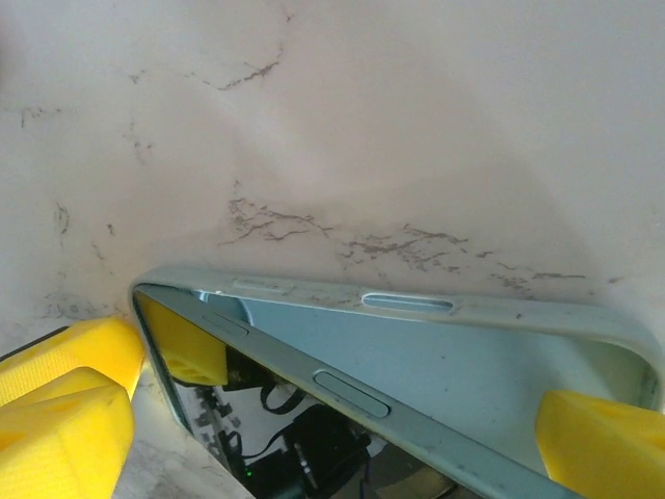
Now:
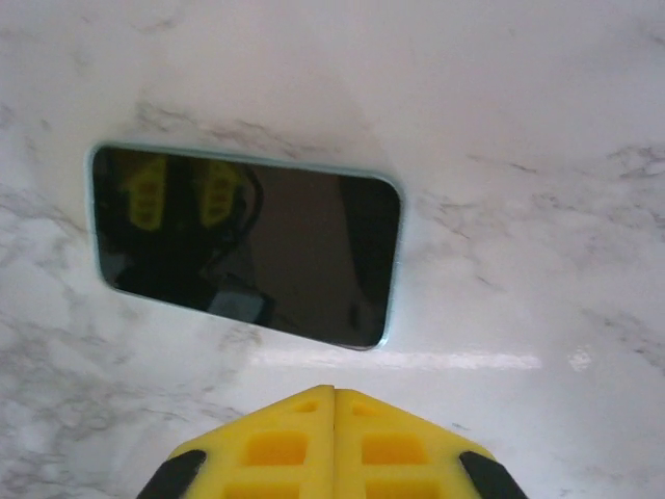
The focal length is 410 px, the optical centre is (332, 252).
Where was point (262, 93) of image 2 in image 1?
[450, 180]
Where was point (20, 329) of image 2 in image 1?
[133, 445]
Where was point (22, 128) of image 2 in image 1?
[85, 233]
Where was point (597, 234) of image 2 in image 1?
out of view
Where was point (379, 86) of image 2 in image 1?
out of view
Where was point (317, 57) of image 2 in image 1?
[578, 108]
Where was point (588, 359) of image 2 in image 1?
out of view
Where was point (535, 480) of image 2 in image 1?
out of view
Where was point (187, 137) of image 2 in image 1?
[315, 251]
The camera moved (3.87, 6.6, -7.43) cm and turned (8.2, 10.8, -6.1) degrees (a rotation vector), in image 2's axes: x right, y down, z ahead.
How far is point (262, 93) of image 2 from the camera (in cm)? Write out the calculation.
Same point in image 1: (450, 180)
Lens distortion: small
Without the rotation = (450, 180) rotated by (-8.2, -10.8, 6.1) degrees = (372, 249)
Parallax in y = 249 - 93 = 156 px
Pixels from centre = 249 - 252 = -3 px
Depth = (focal length · move down - pixels from centre · move ahead) / parallax = (410 · 6.6 - (-3) · (-7.43)) / 156 = (2706 - 22.29) / 156 = 2683.71 / 156 = 17.2 cm
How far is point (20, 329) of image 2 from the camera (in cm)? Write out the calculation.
Same point in image 1: (133, 445)
Lens distortion: small
Without the rotation = (133, 445) rotated by (-8.2, -10.8, 6.1) degrees = (-26, 523)
Parallax in y = 523 - 329 = 194 px
Pixels from centre = 523 - 252 = 271 px
Depth = (focal length · move down - pixels from centre · move ahead) / parallax = (410 · 6.6 - 271 · (-7.43)) / 194 = (2706 - (-2013.53)) / 194 = 4719.53 / 194 = 24.3 cm
